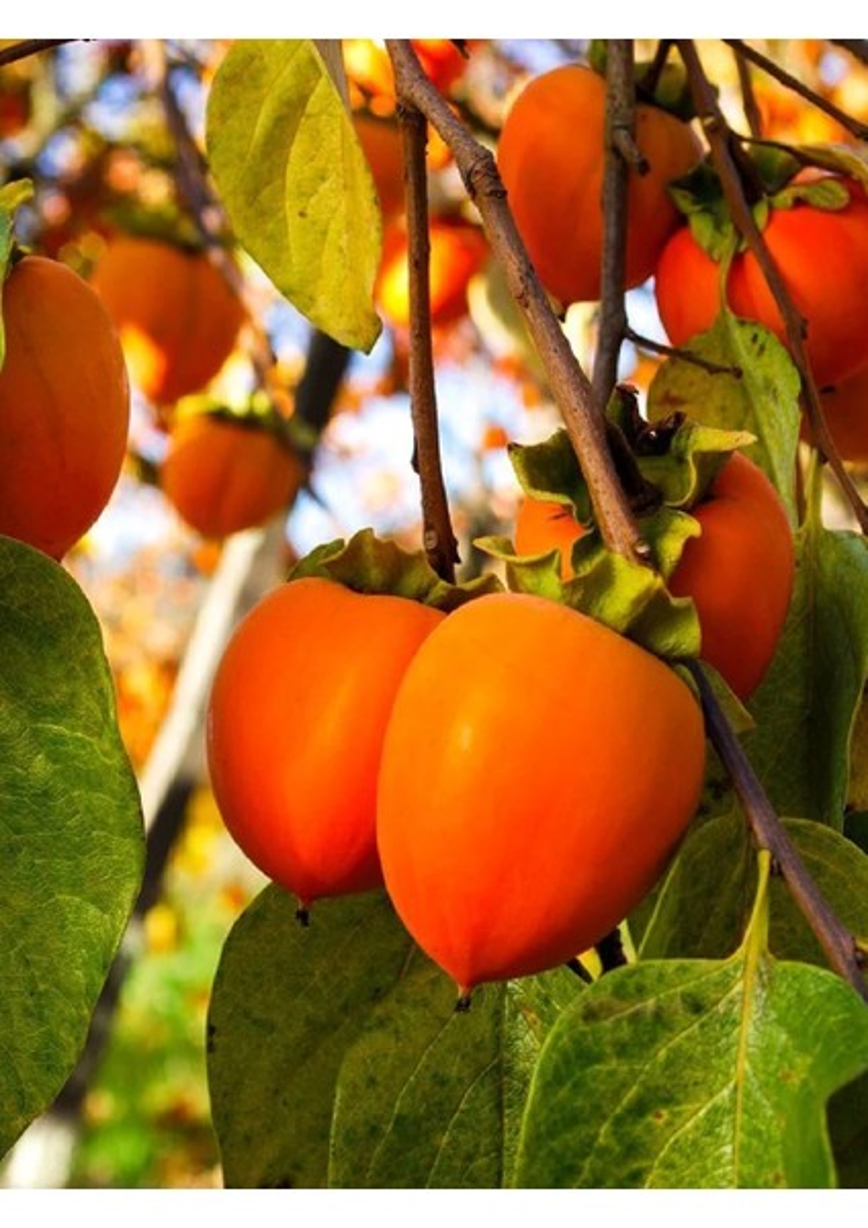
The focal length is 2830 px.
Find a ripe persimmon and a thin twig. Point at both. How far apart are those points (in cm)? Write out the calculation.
Ripe persimmon: pixel (529, 786), depth ~ 50.8 cm
Thin twig: pixel (531, 305), depth ~ 55.1 cm
Offset in the image plane ~ 9.1 cm
Depth offset = 55.1 - 50.8 = 4.3 cm
Straight-line distance = sqrt(offset in the image plane**2 + depth offset**2) = sqrt(9.1**2 + 4.3**2) = 10.1 cm
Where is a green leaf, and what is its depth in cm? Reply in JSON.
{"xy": [297, 183], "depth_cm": 63.3}
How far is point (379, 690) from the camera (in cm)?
55.7
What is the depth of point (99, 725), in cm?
56.9
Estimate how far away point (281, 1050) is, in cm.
66.2
